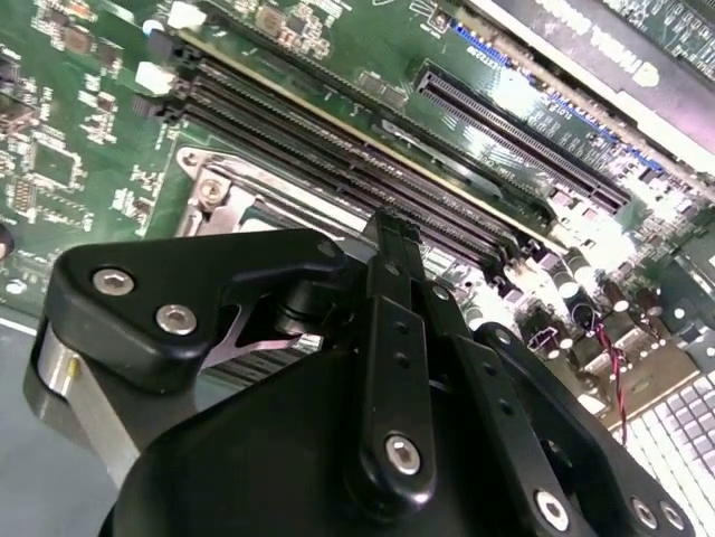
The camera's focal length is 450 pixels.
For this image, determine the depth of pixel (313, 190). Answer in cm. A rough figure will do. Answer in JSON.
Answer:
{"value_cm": 17}
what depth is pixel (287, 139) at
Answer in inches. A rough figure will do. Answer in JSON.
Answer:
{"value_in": 6}
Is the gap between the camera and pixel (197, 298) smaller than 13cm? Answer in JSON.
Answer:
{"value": true}
